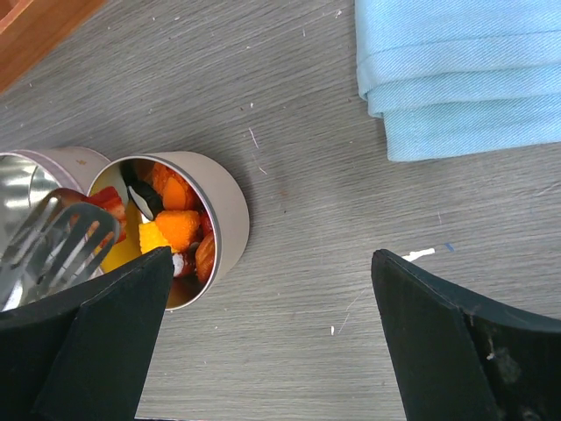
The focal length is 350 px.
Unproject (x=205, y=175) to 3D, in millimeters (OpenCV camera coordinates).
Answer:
(-48, -26, 237)

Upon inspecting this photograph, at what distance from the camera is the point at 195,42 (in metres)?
0.27

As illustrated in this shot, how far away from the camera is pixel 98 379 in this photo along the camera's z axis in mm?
89

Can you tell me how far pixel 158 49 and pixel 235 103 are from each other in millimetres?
81

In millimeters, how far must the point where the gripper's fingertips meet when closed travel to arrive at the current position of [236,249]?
112

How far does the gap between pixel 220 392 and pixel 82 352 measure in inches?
11.60

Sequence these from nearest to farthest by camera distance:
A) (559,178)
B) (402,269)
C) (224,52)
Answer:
1. (402,269)
2. (559,178)
3. (224,52)

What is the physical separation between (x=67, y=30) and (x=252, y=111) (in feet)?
0.61

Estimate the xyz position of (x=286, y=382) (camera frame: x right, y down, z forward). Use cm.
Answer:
(0.9, 15.3, 31.1)

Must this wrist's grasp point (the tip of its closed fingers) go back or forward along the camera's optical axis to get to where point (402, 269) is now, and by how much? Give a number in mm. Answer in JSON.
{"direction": "back", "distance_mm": 35}

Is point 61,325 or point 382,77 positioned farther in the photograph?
point 382,77

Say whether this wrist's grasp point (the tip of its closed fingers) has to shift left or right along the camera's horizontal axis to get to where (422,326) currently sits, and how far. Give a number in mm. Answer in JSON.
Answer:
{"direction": "right", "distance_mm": 44}

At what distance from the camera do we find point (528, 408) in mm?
61

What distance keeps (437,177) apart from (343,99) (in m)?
0.09

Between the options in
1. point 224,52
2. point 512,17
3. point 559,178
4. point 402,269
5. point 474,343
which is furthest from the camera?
point 224,52

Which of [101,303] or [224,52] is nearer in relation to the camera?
[101,303]

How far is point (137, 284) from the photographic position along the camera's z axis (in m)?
0.11

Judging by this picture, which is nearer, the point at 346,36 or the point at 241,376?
the point at 346,36

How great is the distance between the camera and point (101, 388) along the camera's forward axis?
9.0 cm

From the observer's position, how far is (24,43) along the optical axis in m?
0.29

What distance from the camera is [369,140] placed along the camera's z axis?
9.56 inches

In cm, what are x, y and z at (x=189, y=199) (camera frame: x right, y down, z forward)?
(-6.5, -1.1, 26.2)

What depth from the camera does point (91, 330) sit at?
3.37 inches

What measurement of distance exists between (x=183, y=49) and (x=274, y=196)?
138 mm

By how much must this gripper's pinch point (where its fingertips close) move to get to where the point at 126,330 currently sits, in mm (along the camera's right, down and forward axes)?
(-44, 18, -45)

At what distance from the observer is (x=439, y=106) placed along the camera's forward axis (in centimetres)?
19.5

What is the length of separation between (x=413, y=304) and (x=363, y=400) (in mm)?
230
